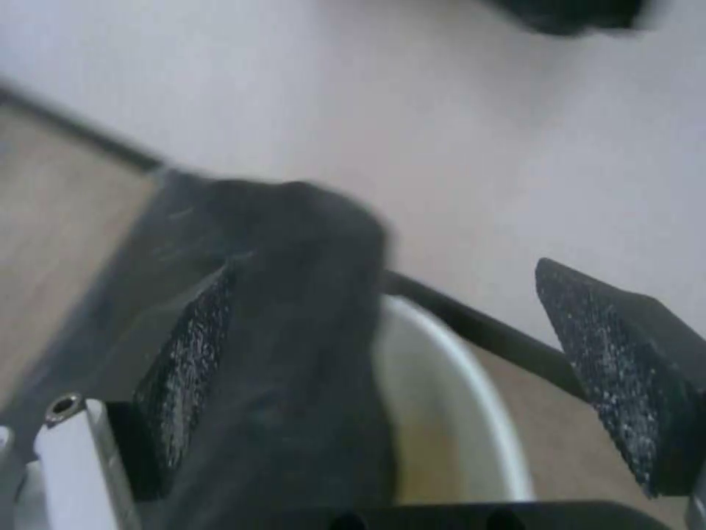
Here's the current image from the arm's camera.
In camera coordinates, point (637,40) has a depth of 0.31 meters.
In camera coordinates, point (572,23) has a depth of 0.27 meters.
